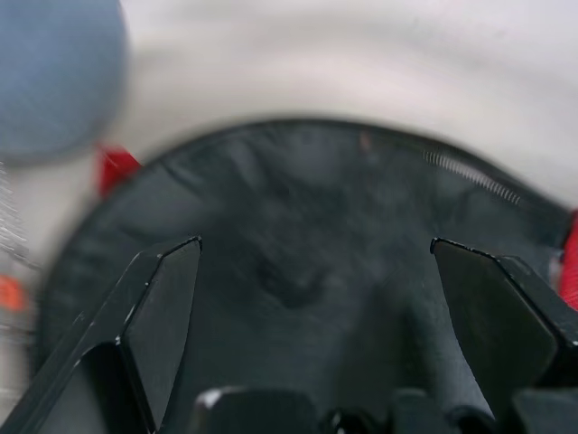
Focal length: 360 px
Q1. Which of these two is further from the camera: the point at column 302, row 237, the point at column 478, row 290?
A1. The point at column 302, row 237 is deeper.

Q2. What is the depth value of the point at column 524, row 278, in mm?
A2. I'd estimate 71 mm.

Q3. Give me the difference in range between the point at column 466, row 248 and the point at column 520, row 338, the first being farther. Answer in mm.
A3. The point at column 466, row 248 is farther by 22 mm.

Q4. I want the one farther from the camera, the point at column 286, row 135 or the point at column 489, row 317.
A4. The point at column 286, row 135 is more distant.

